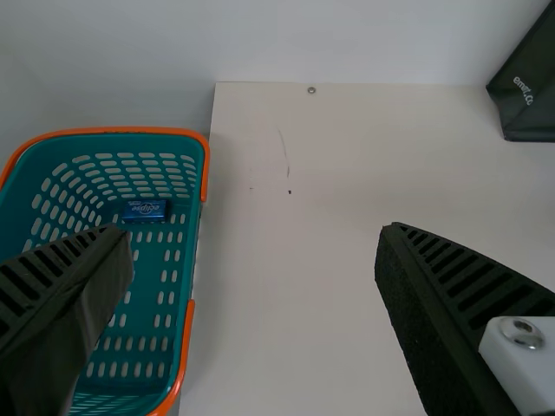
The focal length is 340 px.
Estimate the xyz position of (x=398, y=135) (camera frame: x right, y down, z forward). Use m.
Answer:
(0.200, -0.111, 0.559)

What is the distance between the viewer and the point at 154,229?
628 mm

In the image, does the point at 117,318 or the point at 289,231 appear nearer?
the point at 289,231

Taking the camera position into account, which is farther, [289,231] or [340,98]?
[340,98]

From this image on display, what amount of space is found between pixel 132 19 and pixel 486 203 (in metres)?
0.59

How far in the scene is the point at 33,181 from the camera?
476mm

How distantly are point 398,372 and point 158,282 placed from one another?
400 millimetres

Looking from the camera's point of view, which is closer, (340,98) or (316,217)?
(316,217)

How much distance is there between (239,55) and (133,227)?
1.190 feet

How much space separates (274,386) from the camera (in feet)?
1.25

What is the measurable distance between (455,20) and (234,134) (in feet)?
1.26

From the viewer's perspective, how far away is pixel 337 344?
40.6 centimetres

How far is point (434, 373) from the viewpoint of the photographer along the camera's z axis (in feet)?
0.24

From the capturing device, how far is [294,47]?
542 millimetres

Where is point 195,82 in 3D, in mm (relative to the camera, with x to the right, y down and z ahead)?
(-146, -213, 598)

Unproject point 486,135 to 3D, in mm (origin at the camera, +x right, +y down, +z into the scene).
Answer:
(352, -113, 564)

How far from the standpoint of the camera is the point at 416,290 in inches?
3.27

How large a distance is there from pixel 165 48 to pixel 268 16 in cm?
17.3

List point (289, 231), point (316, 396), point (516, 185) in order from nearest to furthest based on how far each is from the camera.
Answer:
point (316, 396)
point (289, 231)
point (516, 185)

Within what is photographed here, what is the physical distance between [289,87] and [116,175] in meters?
0.34

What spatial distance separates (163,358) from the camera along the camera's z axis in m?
0.53

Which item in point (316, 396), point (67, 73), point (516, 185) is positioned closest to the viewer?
point (316, 396)

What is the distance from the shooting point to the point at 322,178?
1.693 feet
